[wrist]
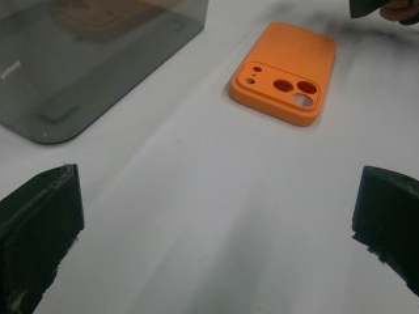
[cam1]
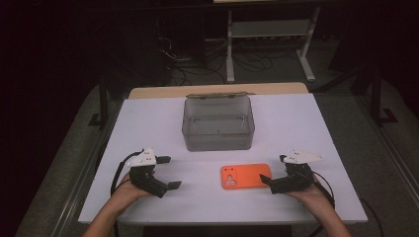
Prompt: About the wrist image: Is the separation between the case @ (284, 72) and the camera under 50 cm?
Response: Yes.

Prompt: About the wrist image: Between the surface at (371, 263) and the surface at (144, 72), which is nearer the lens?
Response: surface at (371, 263)

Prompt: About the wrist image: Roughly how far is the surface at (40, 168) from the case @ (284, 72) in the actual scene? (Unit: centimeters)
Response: 20.3

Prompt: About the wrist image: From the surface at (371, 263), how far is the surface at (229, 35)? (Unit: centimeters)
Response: 24.6

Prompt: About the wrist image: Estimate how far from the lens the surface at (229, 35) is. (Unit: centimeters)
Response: 30.5

